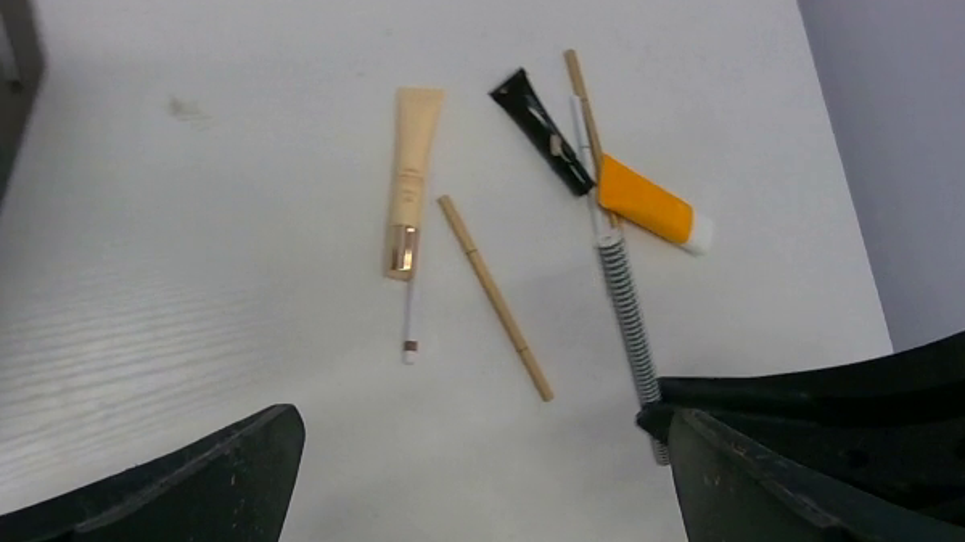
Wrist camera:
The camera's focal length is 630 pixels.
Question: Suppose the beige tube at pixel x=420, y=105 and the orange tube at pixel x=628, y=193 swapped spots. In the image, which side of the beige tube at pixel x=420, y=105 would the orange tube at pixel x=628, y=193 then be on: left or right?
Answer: Left.

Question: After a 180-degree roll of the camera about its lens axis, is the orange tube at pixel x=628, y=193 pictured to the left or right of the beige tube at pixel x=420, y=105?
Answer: Left.

